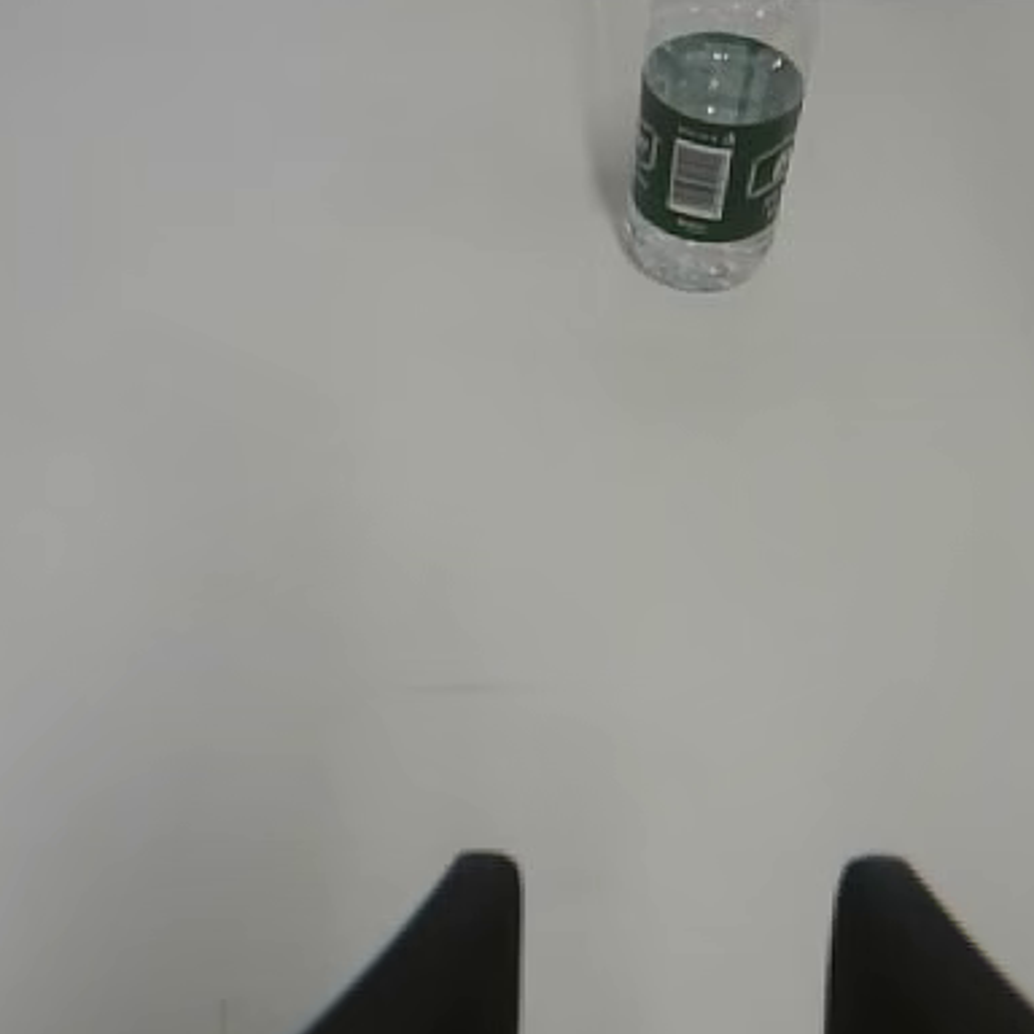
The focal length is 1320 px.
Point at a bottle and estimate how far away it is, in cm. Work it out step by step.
Position in the image: (733, 25)
Endpoints: (642, 112), (794, 134)
Apparent span = √((794 − 642)² + (134 − 112)²) = 154 px
Actual span ≈ 5.7 cm
Distance = focal length × actual span ÷ apparent span = 1320 × 5.7 ÷ 154 = 48.9 cm
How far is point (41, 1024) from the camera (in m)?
0.350
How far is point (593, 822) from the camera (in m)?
0.394
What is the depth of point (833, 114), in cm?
62.6
